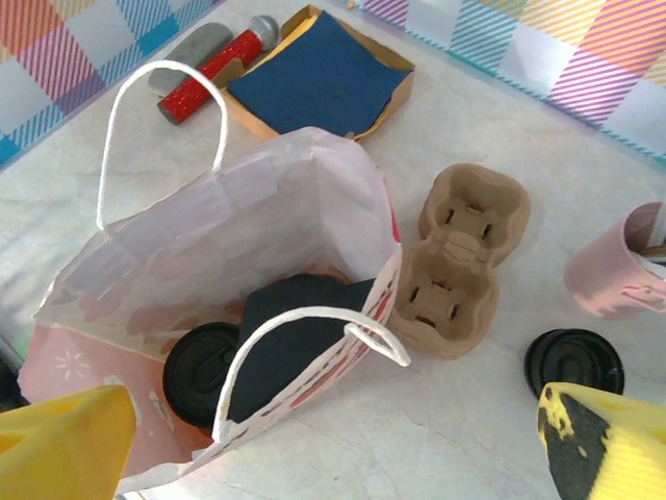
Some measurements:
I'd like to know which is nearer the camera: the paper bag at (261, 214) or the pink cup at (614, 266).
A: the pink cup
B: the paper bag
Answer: B
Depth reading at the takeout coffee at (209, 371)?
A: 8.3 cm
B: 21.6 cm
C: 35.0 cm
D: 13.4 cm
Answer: C
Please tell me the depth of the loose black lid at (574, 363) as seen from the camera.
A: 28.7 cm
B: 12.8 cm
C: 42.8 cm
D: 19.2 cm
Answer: C
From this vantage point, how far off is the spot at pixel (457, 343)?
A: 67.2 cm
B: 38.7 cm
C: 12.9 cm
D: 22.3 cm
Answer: B
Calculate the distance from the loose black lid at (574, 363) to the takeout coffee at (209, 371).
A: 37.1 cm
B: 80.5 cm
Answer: A
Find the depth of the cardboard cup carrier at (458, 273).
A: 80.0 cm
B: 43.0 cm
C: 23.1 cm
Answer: B
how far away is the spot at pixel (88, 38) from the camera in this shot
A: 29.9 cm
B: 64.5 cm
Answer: B
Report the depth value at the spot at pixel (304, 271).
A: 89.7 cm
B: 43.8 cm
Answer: B
